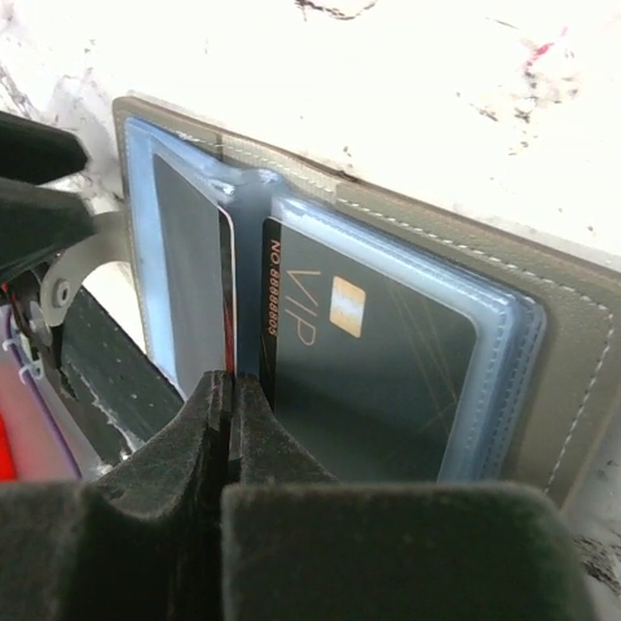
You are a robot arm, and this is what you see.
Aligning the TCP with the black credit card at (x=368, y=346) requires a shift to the right.
